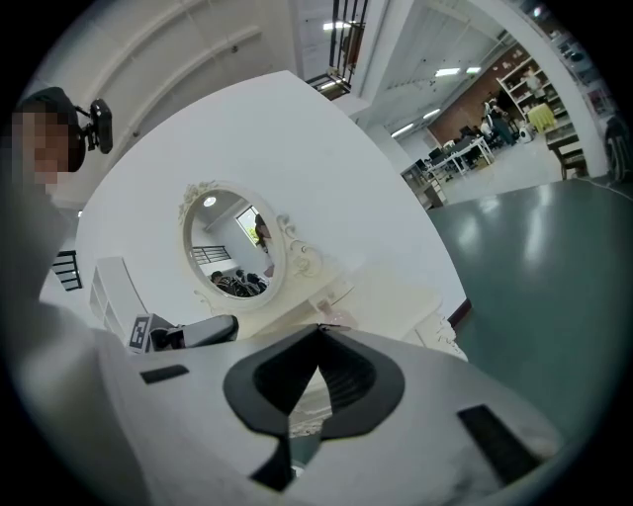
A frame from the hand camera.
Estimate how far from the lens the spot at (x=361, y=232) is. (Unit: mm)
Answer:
662 mm
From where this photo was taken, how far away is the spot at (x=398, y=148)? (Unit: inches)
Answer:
132.3 in
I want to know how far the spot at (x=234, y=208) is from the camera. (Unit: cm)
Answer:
64.7 cm
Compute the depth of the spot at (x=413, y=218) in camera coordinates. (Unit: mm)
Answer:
670 mm
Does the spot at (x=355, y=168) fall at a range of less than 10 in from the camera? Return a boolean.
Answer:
False
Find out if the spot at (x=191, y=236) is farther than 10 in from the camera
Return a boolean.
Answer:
True
